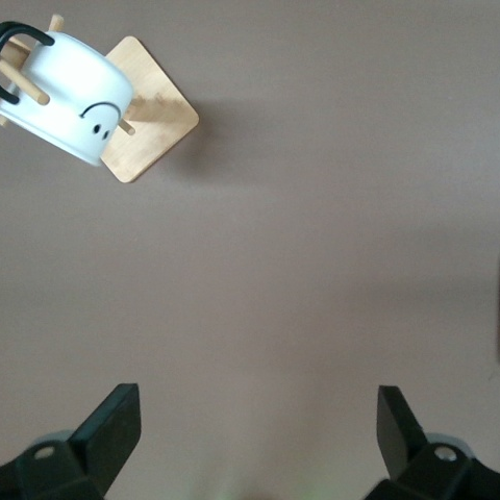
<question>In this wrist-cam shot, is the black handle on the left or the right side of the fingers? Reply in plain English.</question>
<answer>Relative to the gripper, the black handle is on the left.</answer>
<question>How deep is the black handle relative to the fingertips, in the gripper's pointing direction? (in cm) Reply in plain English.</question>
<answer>Along where the gripper points, the separation between its tips and the black handle is 16.0 cm.</answer>
